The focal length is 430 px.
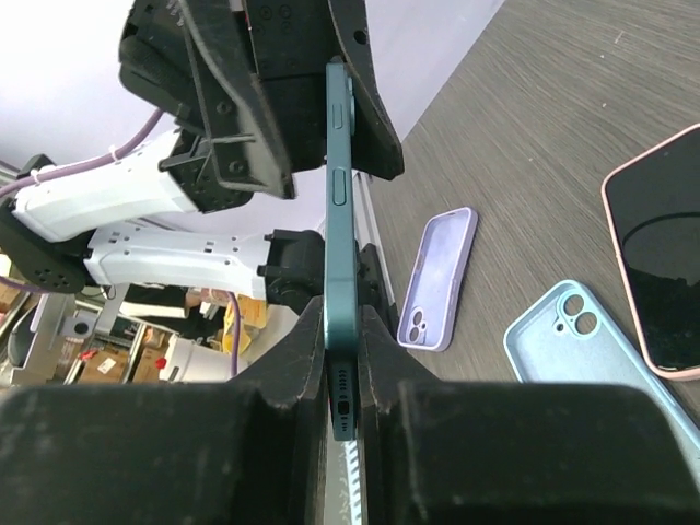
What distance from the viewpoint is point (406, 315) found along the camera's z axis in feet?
1.54

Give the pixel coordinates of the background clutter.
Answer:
(164, 356)

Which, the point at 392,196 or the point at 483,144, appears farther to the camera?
the point at 392,196

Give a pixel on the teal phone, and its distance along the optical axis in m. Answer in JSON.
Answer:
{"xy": [340, 252], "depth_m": 0.112}

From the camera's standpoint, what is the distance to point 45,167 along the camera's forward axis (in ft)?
1.38

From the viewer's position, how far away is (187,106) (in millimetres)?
307

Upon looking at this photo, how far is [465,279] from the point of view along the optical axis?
0.42 meters

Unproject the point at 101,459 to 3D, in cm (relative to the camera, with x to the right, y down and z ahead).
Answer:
(-1.8, 1.4, 3.0)

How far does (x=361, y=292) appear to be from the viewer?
1.738ft

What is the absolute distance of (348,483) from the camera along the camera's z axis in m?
0.45

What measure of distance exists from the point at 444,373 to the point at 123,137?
591mm

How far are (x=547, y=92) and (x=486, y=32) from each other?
0.675 ft

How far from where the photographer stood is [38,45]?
560mm

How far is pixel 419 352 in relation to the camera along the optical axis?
0.44 m

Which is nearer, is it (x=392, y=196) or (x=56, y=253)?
(x=56, y=253)

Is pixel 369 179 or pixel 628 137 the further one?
pixel 369 179

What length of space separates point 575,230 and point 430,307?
16.3 centimetres

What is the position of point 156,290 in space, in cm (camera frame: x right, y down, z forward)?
(-70.1, 10.2, 153.7)

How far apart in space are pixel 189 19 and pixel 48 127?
58.8 centimetres
